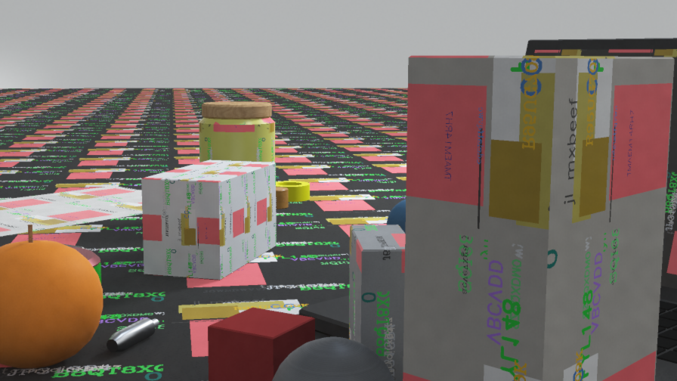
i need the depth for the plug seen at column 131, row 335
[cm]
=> 53.8 centimetres
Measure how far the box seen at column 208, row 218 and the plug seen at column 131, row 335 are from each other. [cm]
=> 17.8 centimetres
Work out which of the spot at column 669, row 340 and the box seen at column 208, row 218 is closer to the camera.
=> The spot at column 669, row 340
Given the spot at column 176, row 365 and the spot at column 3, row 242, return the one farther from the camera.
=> The spot at column 3, row 242
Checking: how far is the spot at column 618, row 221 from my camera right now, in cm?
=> 34.1 centimetres
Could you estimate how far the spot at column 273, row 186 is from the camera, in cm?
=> 82.2 centimetres
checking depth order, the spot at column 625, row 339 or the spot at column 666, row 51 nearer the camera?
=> The spot at column 625, row 339
